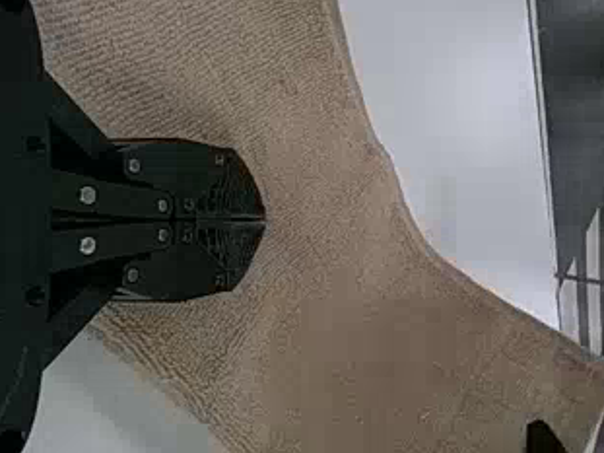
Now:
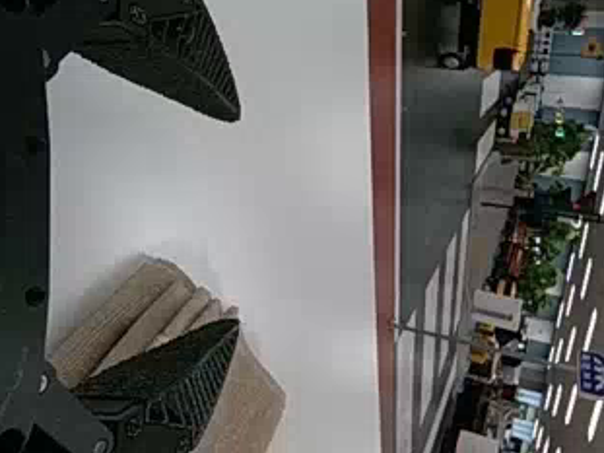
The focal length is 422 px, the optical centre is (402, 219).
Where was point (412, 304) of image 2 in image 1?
[572, 250]
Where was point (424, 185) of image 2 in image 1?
[573, 119]
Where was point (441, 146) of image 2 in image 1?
[589, 73]
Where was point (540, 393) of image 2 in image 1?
out of view
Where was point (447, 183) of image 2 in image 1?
[600, 116]
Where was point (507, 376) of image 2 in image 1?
out of view
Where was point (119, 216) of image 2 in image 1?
out of view
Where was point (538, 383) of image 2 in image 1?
out of view
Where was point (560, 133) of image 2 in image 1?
out of view
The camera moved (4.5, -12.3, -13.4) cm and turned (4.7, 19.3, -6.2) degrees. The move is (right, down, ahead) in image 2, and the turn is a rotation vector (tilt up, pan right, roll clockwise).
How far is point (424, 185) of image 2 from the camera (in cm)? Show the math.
In image 1: (573, 119)
Lens distortion: small
Without the rotation = (573, 119) rotated by (-4.7, -19.3, 6.2) degrees = (428, 171)
Parallax in y = 171 − 185 = -14 px
Pixels from centre = 171 − 219 = -48 px
Depth = (focal length × move down − pixels from centre × move ahead) / parallax = (422 × (-12.3) − (-48) × (-13.4)) / (-14) = (-5190.6 − 643.2) / (-14) = -5833.8 / (-14) = 416.7 cm
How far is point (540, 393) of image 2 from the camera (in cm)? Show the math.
In image 1: out of view, so can't triangulate
Depth ≈ 1044.7 cm
